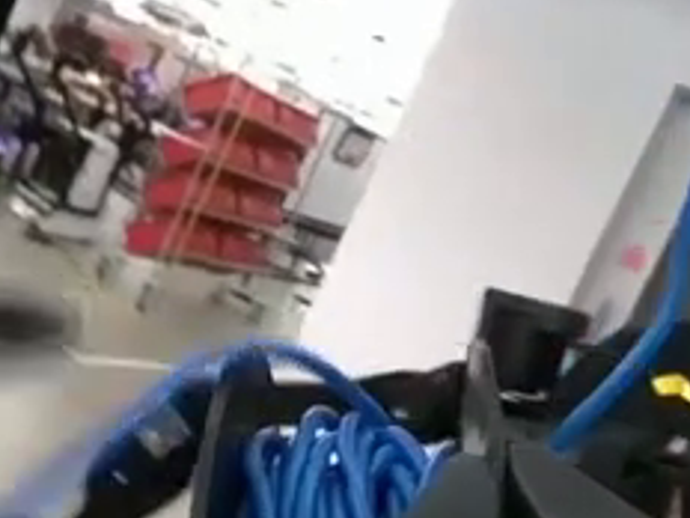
Comparing how far pixel 111,13 and pixel 661,34 are from the camera, the farther is pixel 111,13.
In this image, the depth of pixel 486,117 is roughly twelve feet.
The camera is separated from pixel 501,1 by twelve feet.
Going straight from pixel 111,13 to pixel 643,105 covers nine feet.
